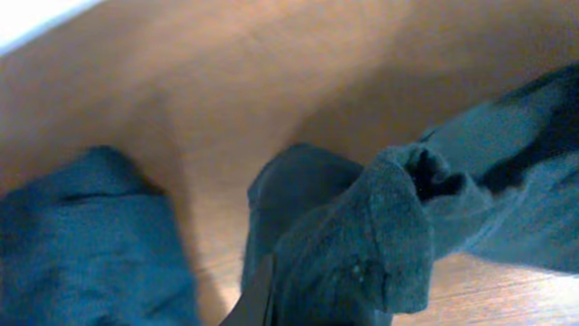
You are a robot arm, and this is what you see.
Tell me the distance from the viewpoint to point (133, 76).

About 38.2 cm.

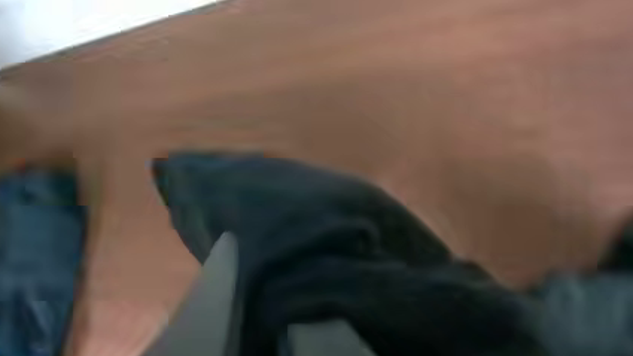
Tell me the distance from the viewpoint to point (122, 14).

About 66.9 cm.

